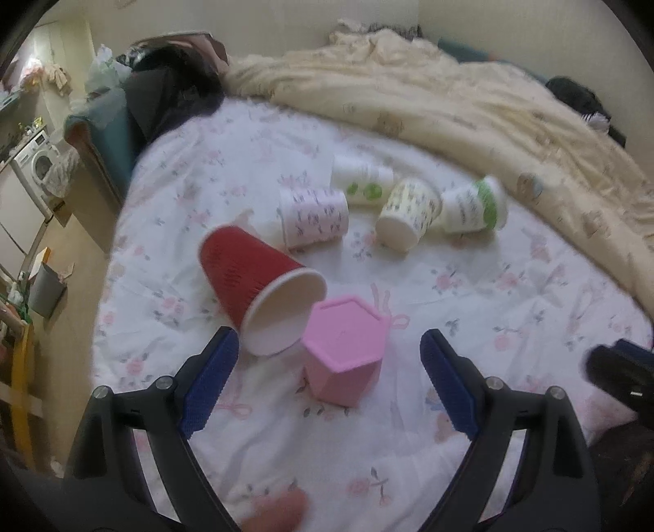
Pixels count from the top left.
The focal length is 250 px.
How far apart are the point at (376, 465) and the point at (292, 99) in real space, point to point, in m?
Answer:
0.709
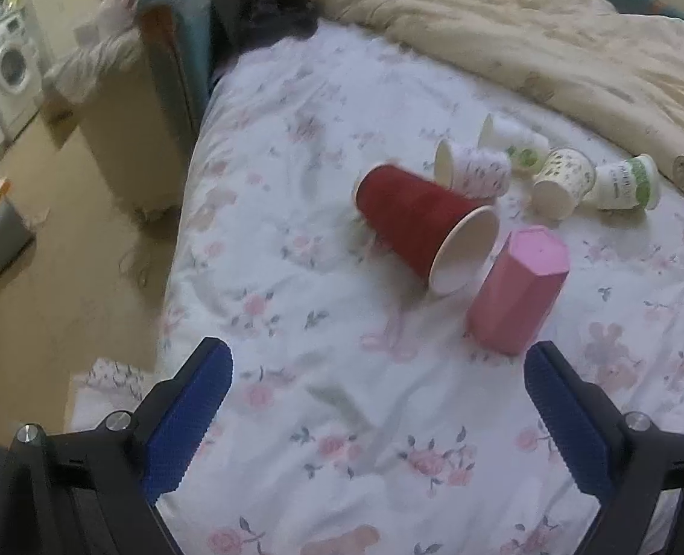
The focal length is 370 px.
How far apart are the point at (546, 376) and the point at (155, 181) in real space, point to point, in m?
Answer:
0.985
